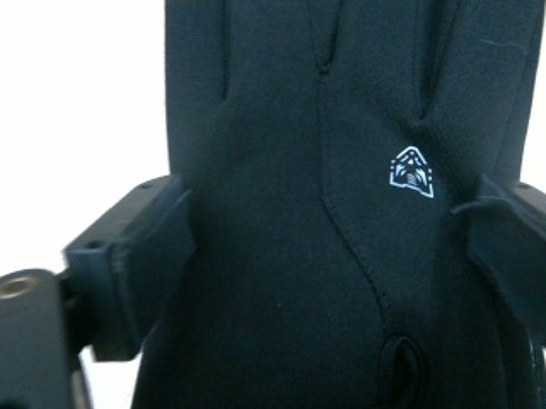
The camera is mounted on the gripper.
lens-to-point [302, 109] distance - 11.4 centimetres.
point [238, 385] depth - 10.4 centimetres.
viewer distance to the glove located at [302, 128] - 11.4 centimetres.
